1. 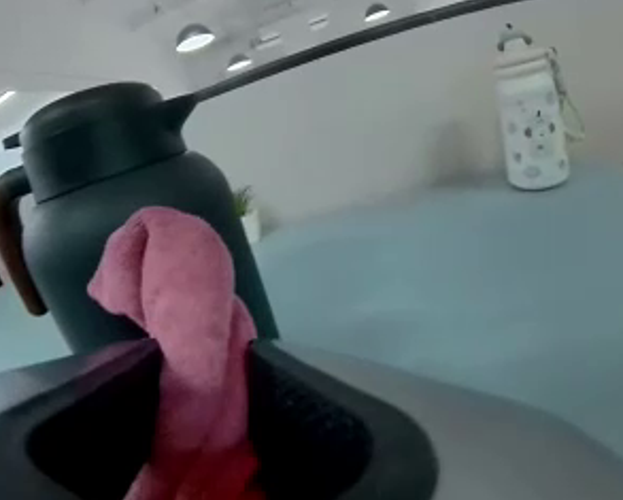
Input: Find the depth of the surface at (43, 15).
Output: Roughly 2092 millimetres.
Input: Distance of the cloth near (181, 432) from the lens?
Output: Roughly 88 millimetres.
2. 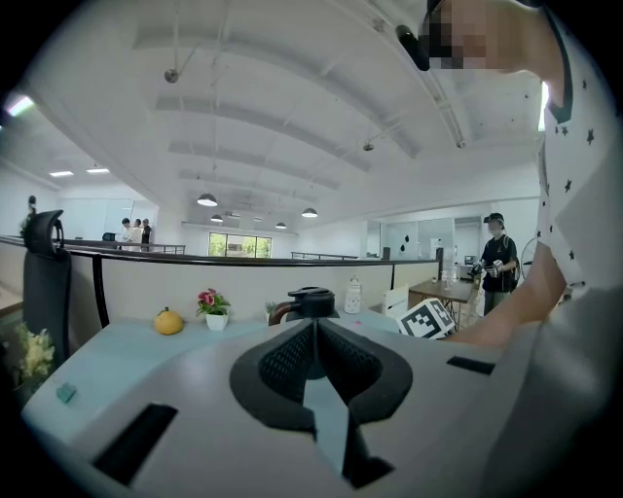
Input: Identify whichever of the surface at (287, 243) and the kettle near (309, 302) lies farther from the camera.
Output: The surface at (287, 243).
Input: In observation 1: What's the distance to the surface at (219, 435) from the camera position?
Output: Roughly 93 millimetres.
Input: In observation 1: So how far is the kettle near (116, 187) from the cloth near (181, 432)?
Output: Roughly 104 millimetres.
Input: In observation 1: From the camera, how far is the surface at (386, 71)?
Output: Roughly 428 millimetres.
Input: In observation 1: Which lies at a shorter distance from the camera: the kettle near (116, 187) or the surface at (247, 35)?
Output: The kettle near (116, 187).
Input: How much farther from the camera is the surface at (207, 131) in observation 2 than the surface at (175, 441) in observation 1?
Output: 2313 millimetres.
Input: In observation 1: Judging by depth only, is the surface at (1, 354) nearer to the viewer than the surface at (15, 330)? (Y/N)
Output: Y.
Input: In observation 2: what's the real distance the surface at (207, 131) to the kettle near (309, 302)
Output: Roughly 4213 millimetres.
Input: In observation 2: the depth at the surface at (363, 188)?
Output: Roughly 4370 millimetres.
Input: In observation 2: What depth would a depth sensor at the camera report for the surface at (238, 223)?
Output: Roughly 5664 millimetres.
